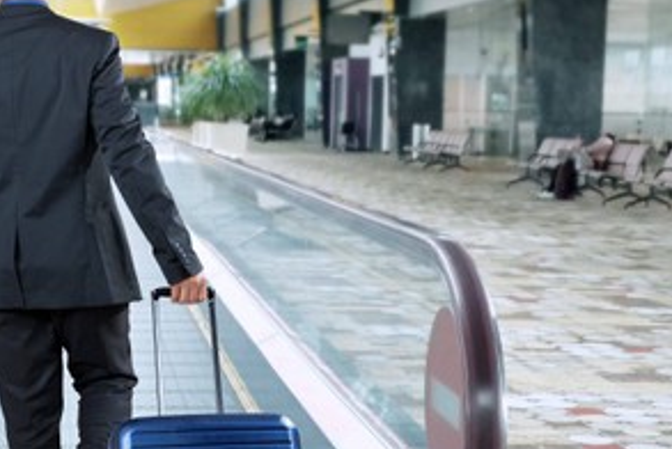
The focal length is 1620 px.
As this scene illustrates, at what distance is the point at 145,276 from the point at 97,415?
27.8 ft

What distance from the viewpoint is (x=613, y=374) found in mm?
8811

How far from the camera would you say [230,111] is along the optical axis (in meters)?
44.2

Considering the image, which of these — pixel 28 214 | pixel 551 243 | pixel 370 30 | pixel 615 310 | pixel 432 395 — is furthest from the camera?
pixel 370 30

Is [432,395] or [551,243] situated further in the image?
[551,243]

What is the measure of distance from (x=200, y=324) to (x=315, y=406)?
4.47 m

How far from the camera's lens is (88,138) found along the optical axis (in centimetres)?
387

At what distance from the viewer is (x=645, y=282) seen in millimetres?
13619

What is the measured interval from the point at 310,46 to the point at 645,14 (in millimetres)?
21990

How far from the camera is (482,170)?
36.0 metres

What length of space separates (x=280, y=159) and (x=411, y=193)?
1568 centimetres

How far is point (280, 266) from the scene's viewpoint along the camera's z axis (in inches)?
313

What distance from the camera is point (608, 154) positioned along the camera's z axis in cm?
2642

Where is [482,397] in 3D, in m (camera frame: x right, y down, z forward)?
(0.36, 0.42, 3.95)

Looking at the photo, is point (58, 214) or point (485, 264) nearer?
point (58, 214)

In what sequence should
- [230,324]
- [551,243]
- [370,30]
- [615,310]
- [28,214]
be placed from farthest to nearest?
1. [370,30]
2. [551,243]
3. [615,310]
4. [230,324]
5. [28,214]

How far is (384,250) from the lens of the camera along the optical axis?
5.28 metres

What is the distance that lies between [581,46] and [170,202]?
2595 cm

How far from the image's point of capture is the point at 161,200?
3.71 meters

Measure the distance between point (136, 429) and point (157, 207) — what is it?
0.53 m

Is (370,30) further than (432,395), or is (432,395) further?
(370,30)

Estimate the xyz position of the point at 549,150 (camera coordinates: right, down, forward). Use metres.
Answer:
(3.65, -1.27, 27.95)

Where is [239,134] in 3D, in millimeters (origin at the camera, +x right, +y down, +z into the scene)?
(-2537, -2380, 42757)
